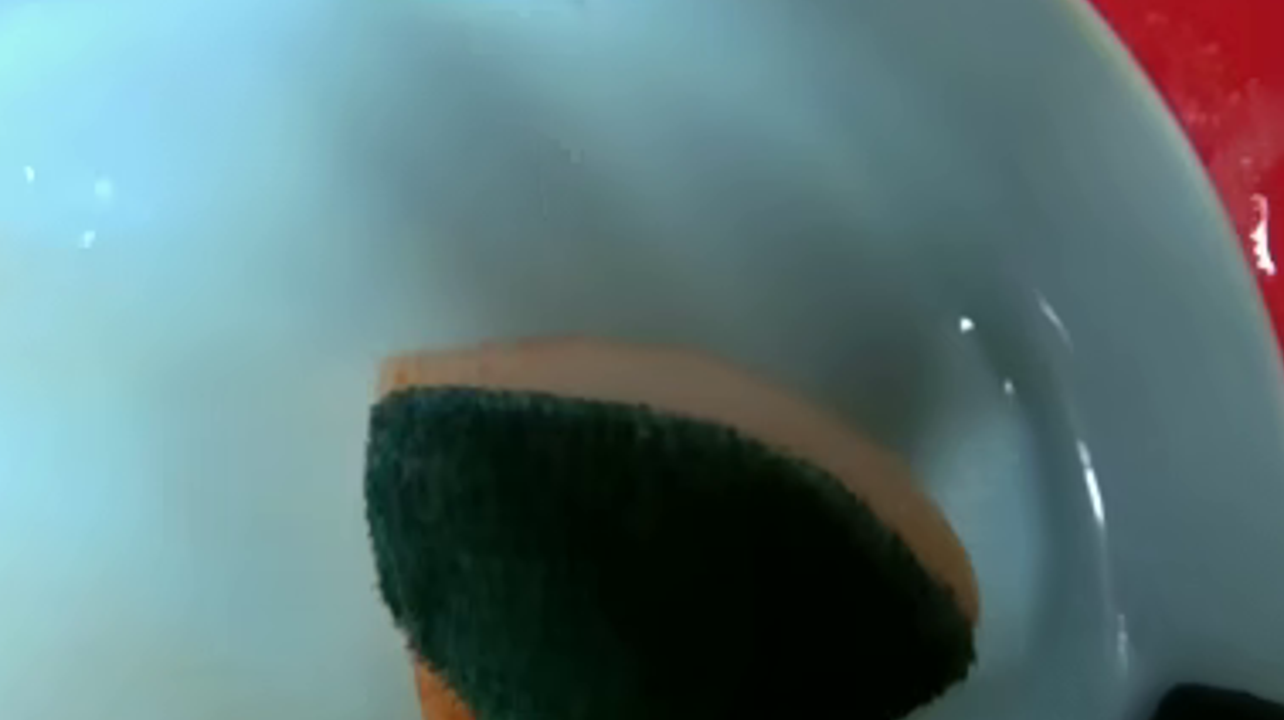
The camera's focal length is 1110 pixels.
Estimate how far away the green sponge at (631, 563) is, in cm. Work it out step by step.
True span ≈ 2.9 cm
Endpoints: (443, 677), (801, 462)
Span in the image = sqrt((801 - 443)^2 + (677 - 462)^2) = 418 px
Depth = focal length * true span / span in the image = 1110 * 2.9 / 418 = 7.7 cm
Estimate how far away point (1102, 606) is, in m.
0.125
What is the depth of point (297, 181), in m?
0.092
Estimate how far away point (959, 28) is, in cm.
9.7
